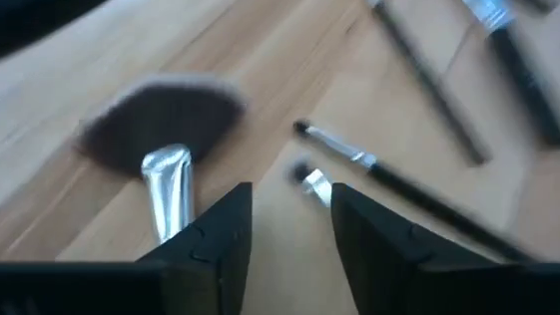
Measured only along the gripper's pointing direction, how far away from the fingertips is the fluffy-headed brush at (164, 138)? I'd say 4.8cm.
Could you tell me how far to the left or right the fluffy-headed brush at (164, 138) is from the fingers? Looks like 5.8cm left.
